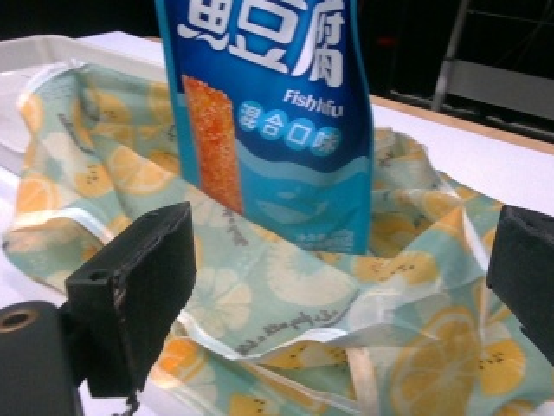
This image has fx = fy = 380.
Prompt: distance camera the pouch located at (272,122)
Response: 18.9 centimeters.

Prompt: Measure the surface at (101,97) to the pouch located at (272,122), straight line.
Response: It's about 13.4 centimeters.

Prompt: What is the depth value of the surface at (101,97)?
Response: Close to 25.5 centimeters.

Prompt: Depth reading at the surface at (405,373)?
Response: The surface at (405,373) sits about 12.9 centimeters away.

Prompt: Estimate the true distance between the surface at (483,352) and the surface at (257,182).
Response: The distance is about 13.6 centimeters.

